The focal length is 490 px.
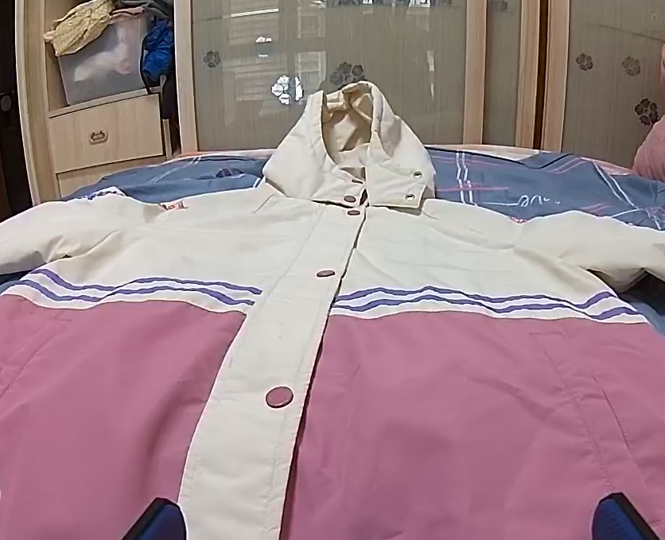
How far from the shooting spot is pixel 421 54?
121.9cm

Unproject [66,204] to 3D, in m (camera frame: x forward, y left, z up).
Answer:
(0.558, 0.338, 0.096)

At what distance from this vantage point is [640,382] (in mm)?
241

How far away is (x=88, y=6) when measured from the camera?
50.72 inches

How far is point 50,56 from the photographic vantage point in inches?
53.90

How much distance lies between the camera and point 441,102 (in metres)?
1.262

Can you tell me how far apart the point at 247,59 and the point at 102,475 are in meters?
1.274

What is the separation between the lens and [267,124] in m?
1.340

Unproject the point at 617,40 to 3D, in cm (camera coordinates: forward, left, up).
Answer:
(110.9, -76.1, 69.5)

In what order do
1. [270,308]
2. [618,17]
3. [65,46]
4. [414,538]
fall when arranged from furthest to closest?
[65,46], [618,17], [270,308], [414,538]

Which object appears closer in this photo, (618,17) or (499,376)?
(499,376)

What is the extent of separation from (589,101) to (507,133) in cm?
26.3

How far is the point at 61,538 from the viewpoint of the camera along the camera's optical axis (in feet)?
0.598

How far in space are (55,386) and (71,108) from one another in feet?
4.924

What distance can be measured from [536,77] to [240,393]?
128.5cm

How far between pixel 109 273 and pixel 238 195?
0.251 meters

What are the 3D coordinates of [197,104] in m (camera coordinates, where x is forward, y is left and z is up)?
(1.331, 0.393, 0.487)

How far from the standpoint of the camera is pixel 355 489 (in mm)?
206

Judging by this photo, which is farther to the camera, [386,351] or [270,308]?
[270,308]

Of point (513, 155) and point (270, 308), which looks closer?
point (270, 308)

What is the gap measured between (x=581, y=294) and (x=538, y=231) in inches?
5.87

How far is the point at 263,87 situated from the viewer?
1.300 meters

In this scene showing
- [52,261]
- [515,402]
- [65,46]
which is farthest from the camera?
[65,46]
